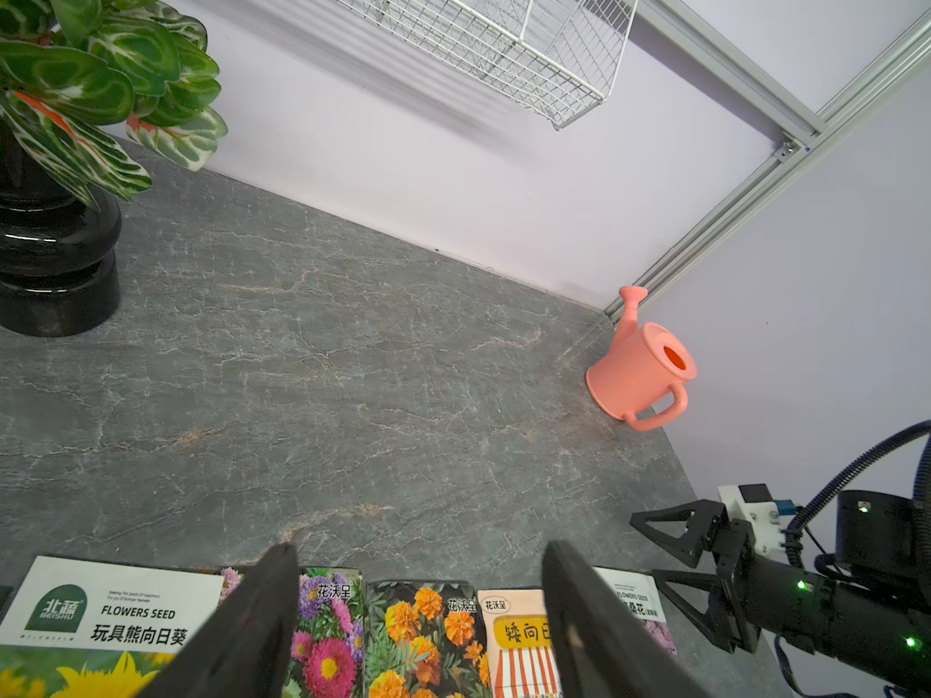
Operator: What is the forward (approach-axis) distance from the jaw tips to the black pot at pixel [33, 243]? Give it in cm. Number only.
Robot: 20.7
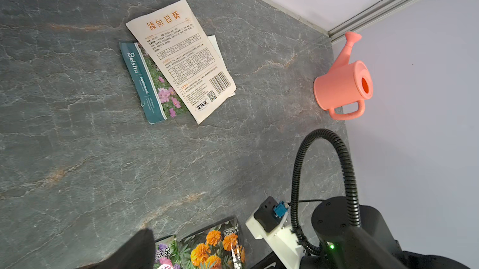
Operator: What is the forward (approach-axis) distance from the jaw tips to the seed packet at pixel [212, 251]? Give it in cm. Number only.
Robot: 14.5
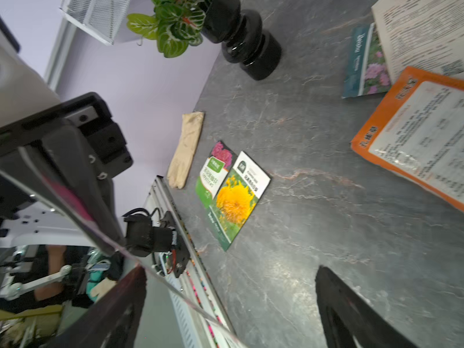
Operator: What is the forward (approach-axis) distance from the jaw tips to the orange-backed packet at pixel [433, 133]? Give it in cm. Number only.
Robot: 14.6
